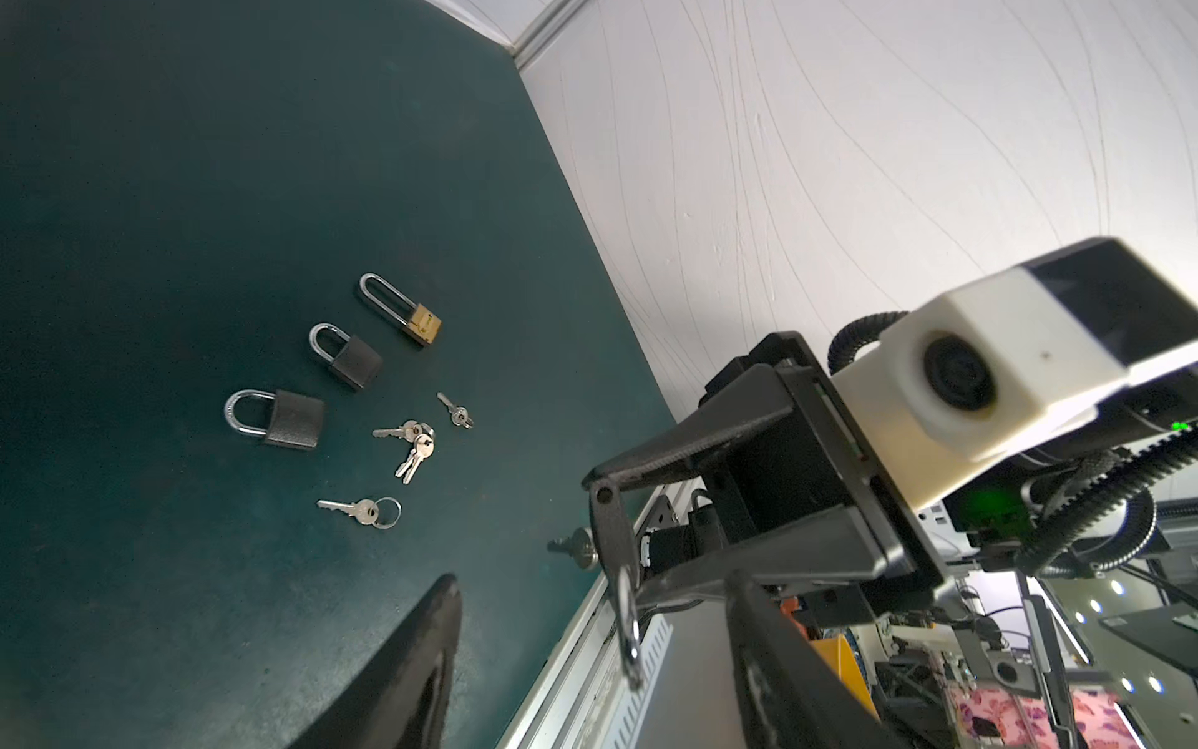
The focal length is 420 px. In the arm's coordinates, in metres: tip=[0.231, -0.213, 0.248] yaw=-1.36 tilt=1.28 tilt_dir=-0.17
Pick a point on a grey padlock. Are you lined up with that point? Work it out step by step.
Grey padlock: pixel (355, 365)
Going straight down, the gripper lands at: (217, 653)
Gap right in the image ~ 0.010 m
Gap up in the image ~ 0.169 m
Image right, in the arm's axes = (cos(yaw), sin(yaw)) = (cos(-1.36), sin(-1.36)) = (0.209, -0.978)
Image up, in the arm's axes = (-sin(yaw), cos(yaw)) = (0.978, 0.209)
Move = gap right * image right + gap up * image up = 0.010 * (0.209, -0.978) + 0.169 * (0.978, 0.209) = (0.167, 0.026) m
New position = tip + move = (0.231, -0.213) + (0.167, 0.026) = (0.398, -0.187) m
Length of the move = sqrt(0.167**2 + 0.026**2) = 0.169 m
Lined up (within 0.02 m)? 0.169 >= 0.02, so no
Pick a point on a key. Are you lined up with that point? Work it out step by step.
Key: pixel (364, 510)
Going straight down, the gripper lands at: (217, 653)
Gap right in the image ~ 0.050 m
Gap up in the image ~ 0.079 m
Image right, in the arm's axes = (cos(yaw), sin(yaw)) = (cos(-1.36), sin(-1.36)) = (0.209, -0.978)
Image up, in the arm's axes = (-sin(yaw), cos(yaw)) = (0.978, 0.209)
Move = gap right * image right + gap up * image up = 0.050 * (0.209, -0.978) + 0.079 * (0.978, 0.209) = (0.088, -0.032) m
New position = tip + move = (0.231, -0.213) + (0.088, -0.032) = (0.319, -0.245) m
Length of the move = sqrt(0.088**2 + (-0.032)**2) = 0.094 m
Lined up (within 0.02 m)? 0.094 >= 0.02, so no
